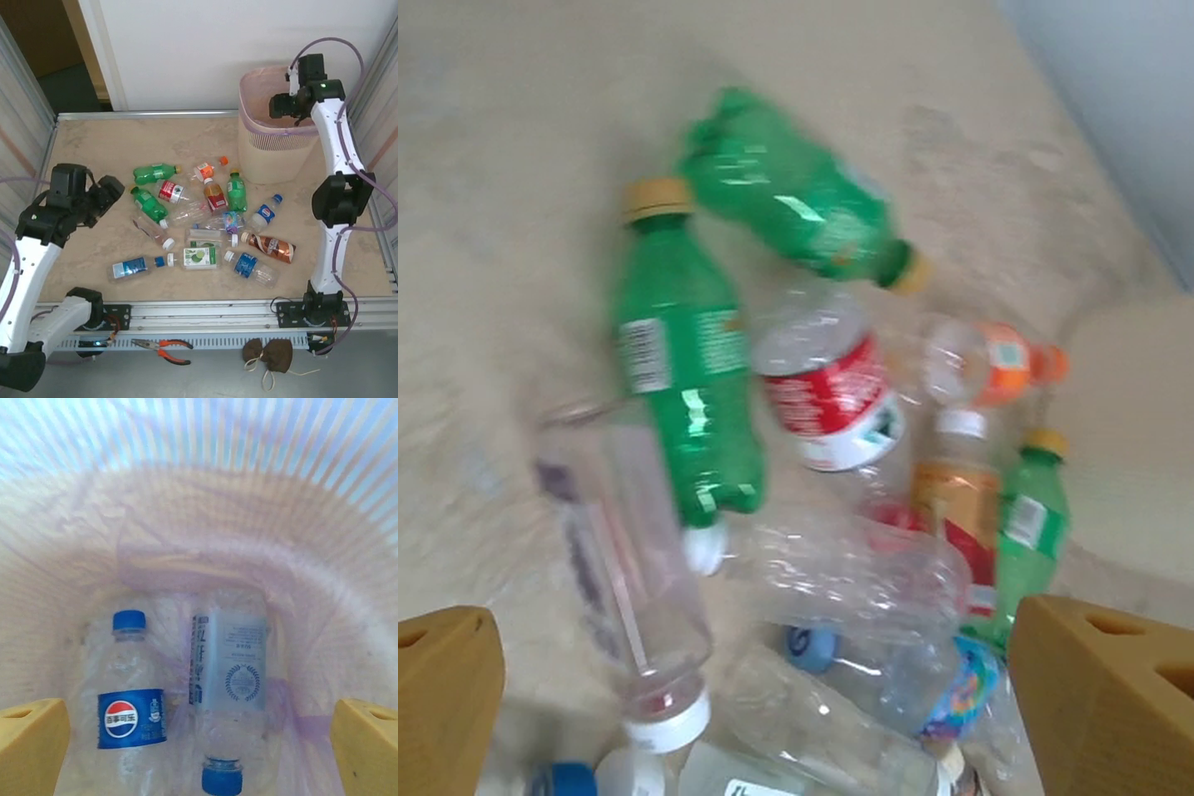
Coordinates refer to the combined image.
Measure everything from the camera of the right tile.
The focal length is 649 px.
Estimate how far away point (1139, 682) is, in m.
0.063
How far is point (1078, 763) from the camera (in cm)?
7.5
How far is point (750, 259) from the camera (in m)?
0.371
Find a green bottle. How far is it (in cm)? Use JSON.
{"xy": [685, 373], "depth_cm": 28.2}
